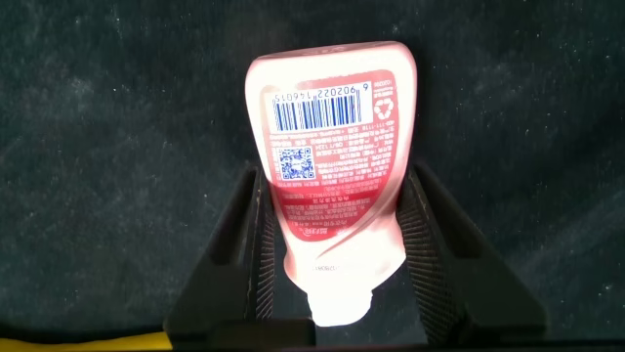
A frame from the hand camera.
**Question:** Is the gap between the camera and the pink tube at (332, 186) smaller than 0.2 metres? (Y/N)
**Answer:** Y.

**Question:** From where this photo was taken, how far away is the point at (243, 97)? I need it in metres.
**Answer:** About 0.119 metres.

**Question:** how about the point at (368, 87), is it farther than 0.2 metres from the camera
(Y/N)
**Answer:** N.

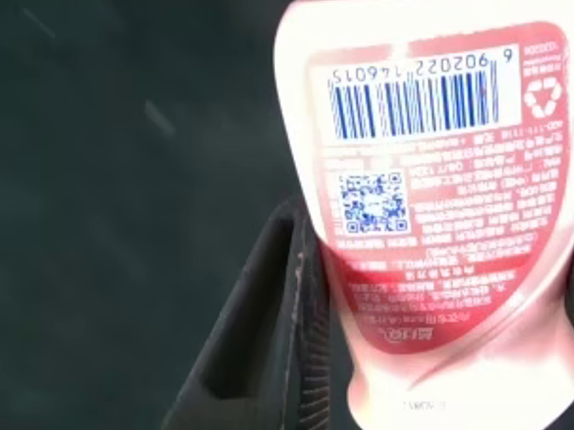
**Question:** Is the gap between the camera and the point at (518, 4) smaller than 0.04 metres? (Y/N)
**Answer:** N.

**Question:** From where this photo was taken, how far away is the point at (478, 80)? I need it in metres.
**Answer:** About 0.085 metres.

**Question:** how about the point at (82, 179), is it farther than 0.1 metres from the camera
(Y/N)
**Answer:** Y.

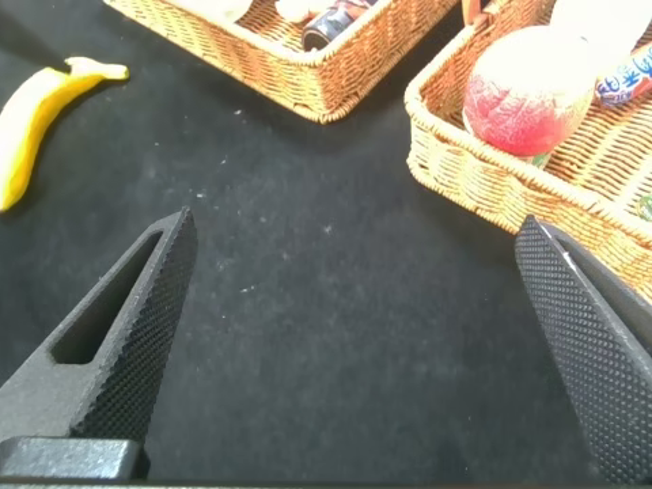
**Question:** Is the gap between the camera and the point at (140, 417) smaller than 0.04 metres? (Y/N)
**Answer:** N.

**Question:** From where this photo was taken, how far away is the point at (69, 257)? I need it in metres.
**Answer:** About 0.362 metres.

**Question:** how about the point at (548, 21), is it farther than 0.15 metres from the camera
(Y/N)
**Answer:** Y.

